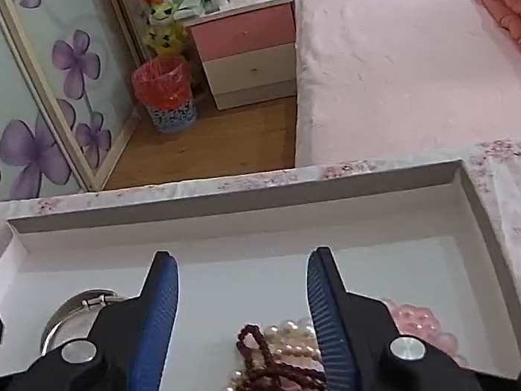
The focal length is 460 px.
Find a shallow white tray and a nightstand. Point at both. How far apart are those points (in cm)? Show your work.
Shallow white tray: pixel (407, 236), depth ≈ 25.1 cm
Nightstand: pixel (245, 44), depth ≈ 191.3 cm
Difference in the image plane ≈ 48.9 cm
Depth difference = 191.3 - 25.1 = 166.2 cm
Total distance = √(difference in the image plane² + depth difference²) = √(48.9² + 166.2²) = 173.2 cm
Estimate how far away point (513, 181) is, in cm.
26.2
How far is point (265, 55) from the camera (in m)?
1.93
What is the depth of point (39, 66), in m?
1.52
